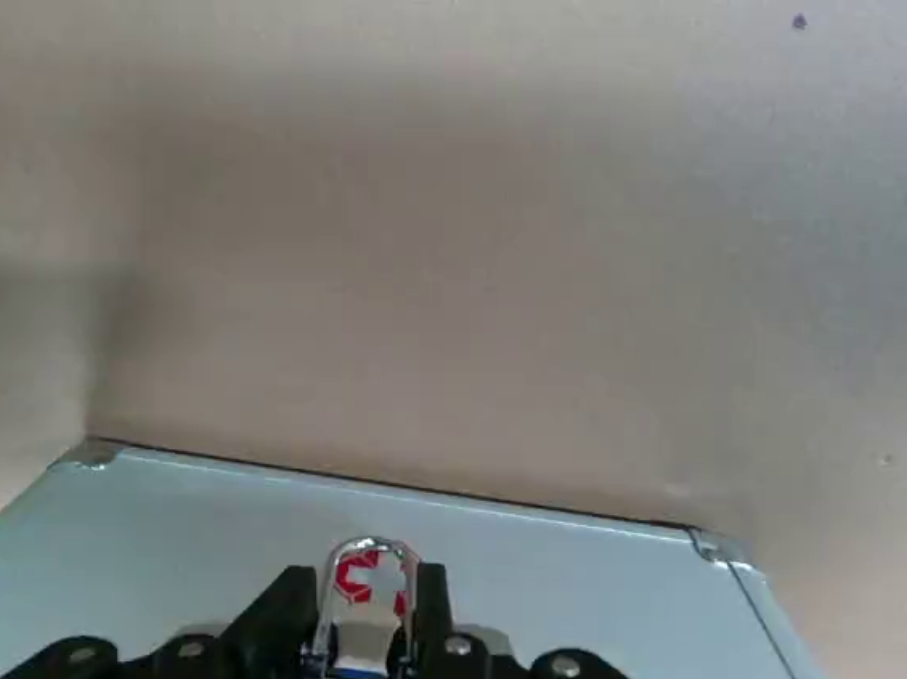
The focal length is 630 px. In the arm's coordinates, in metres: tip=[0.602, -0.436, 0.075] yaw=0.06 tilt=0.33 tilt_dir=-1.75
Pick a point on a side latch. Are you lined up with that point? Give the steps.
Side latch: at (365, 580)
Spot straight below the gripper: (363, 596)
Error right in the picture ≈ -0.001 m
Error up in the picture ≈ -0.005 m (measured in the arm's xy plane; from this camera angle, the point appears above the landing spot)
Picture right, in the arm's axes = (cos(yaw), sin(yaw)) = (cos(0.06), sin(0.06)) = (0.998, 0.060)
Picture up, in the arm's axes = (-sin(yaw), cos(yaw)) = (-0.060, 0.998)
Move = error right × picture right + error up × picture up = -0.001 × (0.998, 0.060) + (-0.005) × (-0.060, 0.998) = (-0.001, -0.005) m
Target = tip + move = (0.602, -0.436) + (-0.001, -0.005) = (0.601, -0.441) m
Distance to move = √((-0.001)² + (-0.005)²) = 0.005 m
Lined up (within 0.02 m)? 0.005 < 0.02, so yes
